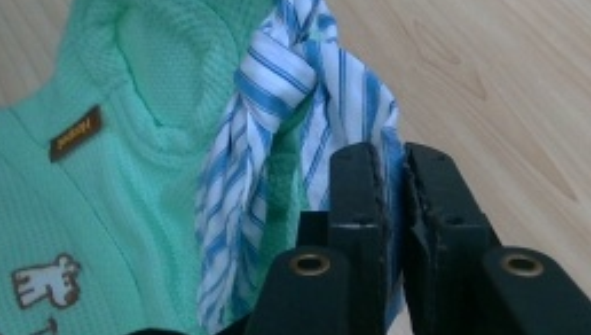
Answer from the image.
How far off is the spot at pixel x=541, y=290 from whoever took this picture? Roughly is fine.
=> 6 centimeters
How far off is the spot at pixel x=259, y=10 from whoever took this picture? Roughly is fine.
=> 12 centimeters
How far off is the spot at pixel x=427, y=122 from whoever took this picture? Roughly is fine.
=> 25 centimeters
How far off is the spot at pixel x=523, y=170 from whoever took this picture? Roughly is fine.
=> 25 centimeters
How far off is the spot at pixel x=282, y=230 from whoever took this picture? Roughly is fine.
=> 11 centimeters
How far off is the spot at pixel x=33, y=283 from whoever took this picture? Roughly is fine.
=> 20 centimeters
I need to know: is the spot at pixel x=376, y=58 over 10 centimeters from the camera?
=> yep
